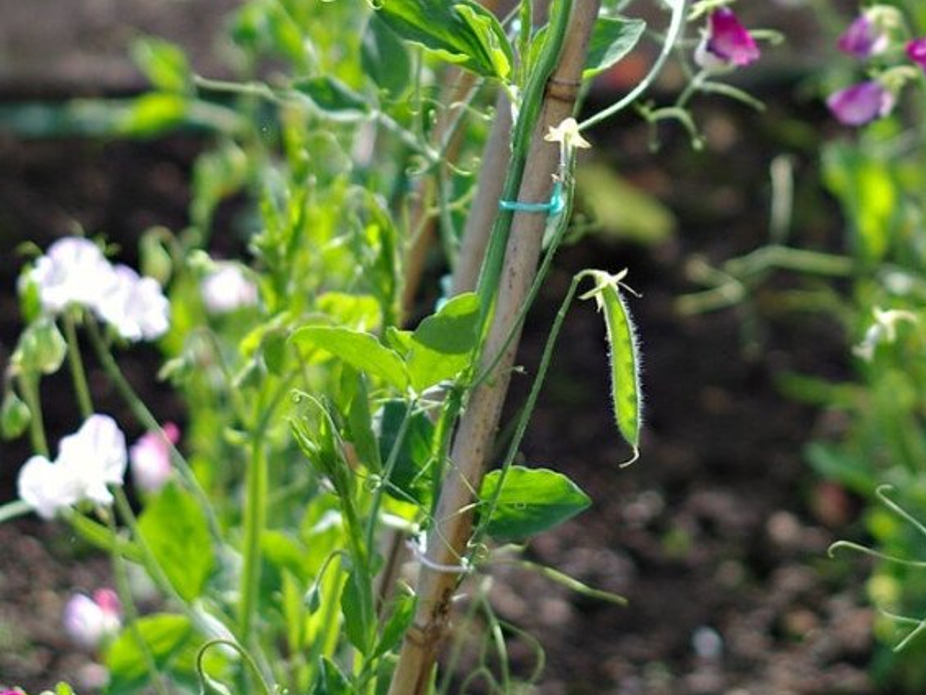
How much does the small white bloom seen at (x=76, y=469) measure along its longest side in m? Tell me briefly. It comes to about 0.05 m.
